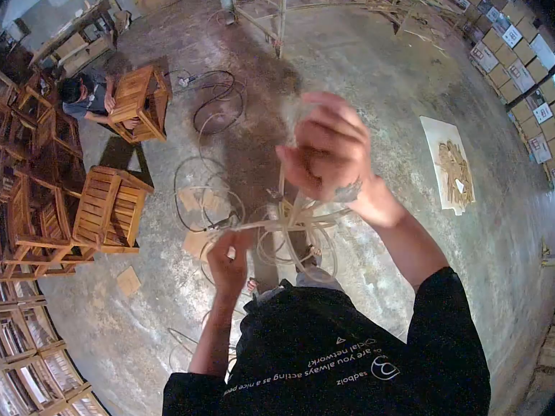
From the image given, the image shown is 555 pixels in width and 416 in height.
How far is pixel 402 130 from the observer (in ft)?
5.59

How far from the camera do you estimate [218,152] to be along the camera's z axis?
60.34 inches

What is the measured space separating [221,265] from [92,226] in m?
1.15

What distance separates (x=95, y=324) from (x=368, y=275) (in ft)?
7.01

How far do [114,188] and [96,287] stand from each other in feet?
2.90

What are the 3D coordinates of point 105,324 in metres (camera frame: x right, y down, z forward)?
(-1.328, 0.899, 1.148)

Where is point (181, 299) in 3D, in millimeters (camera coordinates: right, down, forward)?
(-652, 625, 1316)

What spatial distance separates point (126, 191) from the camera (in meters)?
1.32

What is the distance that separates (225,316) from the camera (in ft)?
1.16

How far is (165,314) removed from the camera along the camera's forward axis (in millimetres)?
1269

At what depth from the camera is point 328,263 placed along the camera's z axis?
1.43 m

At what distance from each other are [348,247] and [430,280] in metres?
1.24

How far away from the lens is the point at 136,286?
1.28 m

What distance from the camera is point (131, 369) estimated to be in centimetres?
106.7

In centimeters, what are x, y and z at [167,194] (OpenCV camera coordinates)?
(-78.6, -10.0, 144.9)

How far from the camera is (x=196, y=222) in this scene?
143.3cm
